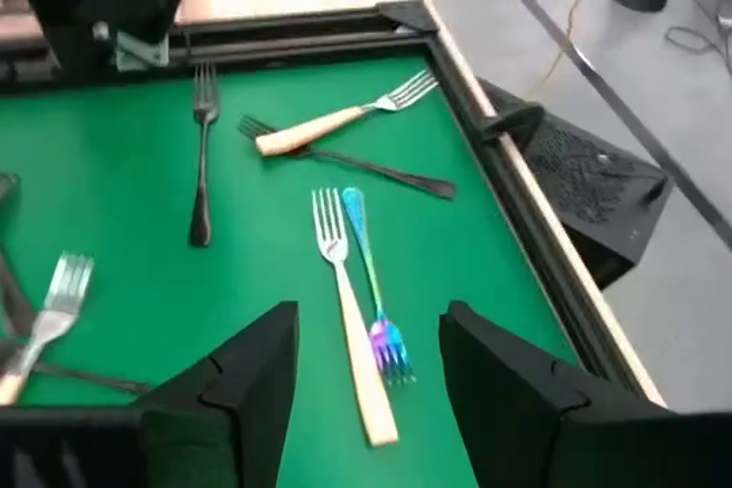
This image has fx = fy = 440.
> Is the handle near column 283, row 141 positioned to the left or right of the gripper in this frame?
left
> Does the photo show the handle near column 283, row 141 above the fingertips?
yes
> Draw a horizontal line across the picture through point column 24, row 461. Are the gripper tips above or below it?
above
